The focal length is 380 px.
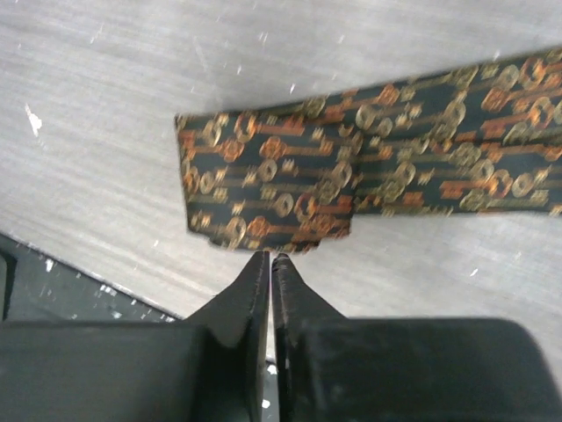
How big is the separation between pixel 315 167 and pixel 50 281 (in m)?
0.248

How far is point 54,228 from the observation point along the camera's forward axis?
29.0 cm

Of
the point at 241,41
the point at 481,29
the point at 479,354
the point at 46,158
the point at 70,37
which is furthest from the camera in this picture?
the point at 46,158

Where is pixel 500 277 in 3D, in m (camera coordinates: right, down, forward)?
(0.119, 0.036, 0.205)

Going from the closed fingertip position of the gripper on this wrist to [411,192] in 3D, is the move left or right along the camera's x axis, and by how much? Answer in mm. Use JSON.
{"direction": "right", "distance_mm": 74}

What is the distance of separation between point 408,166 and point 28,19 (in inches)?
10.75

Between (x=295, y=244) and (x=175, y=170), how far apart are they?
11.2 centimetres

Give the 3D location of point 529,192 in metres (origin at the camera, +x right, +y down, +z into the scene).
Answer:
(0.119, -0.009, 0.181)

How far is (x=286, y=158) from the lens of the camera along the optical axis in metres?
0.177

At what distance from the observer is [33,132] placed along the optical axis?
27.9 cm

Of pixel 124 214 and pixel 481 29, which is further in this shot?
pixel 124 214

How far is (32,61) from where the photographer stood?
26.6 centimetres

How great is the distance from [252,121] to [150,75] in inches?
4.27

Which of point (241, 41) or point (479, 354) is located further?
point (241, 41)

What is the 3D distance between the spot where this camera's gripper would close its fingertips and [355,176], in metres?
0.069

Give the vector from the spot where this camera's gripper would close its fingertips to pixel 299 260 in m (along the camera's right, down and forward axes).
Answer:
(0.016, 0.011, 0.088)

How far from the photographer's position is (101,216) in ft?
0.902

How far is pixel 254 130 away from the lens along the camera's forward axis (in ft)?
0.572

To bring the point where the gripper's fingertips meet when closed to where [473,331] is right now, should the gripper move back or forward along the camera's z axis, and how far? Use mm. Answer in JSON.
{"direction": "back", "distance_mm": 115}

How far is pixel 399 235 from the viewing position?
216 mm

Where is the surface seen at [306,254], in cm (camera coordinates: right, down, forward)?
(1.6, 2.7, 23.5)

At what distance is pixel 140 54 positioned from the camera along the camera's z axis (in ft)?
0.792

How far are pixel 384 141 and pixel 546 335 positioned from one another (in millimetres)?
137

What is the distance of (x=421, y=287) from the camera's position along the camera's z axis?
218 millimetres

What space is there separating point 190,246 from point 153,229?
3.1 centimetres

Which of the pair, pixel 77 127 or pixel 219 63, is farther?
pixel 77 127

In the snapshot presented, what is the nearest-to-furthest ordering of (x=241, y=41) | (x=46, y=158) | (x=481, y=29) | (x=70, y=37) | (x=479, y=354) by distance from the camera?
1. (x=479, y=354)
2. (x=481, y=29)
3. (x=241, y=41)
4. (x=70, y=37)
5. (x=46, y=158)
